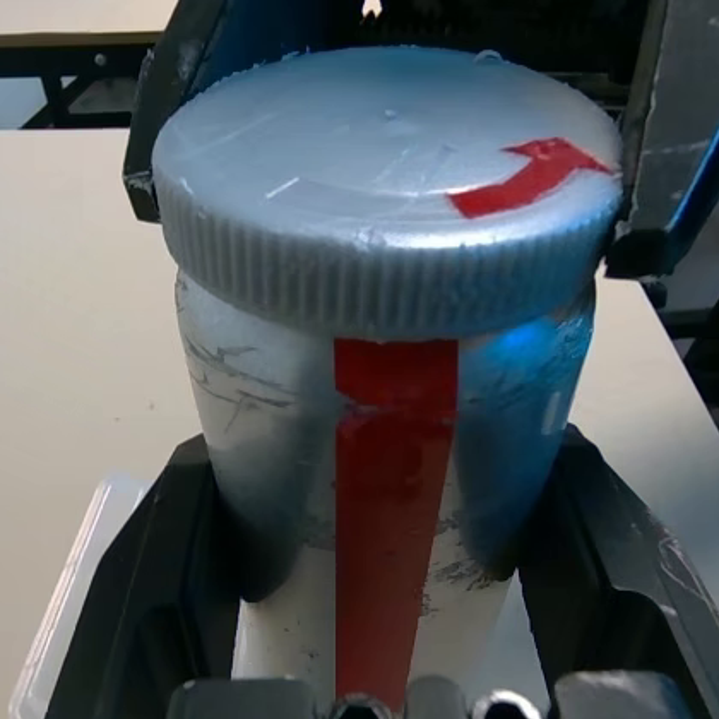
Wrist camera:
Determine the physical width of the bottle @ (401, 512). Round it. 5 centimeters
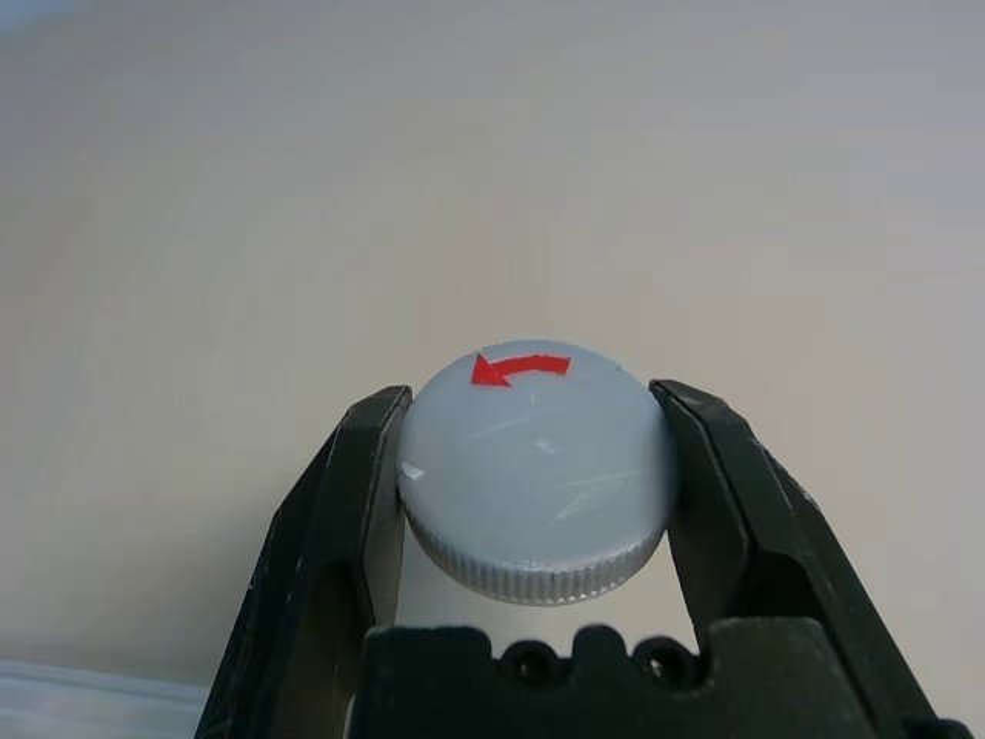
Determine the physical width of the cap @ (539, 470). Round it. 5 centimeters
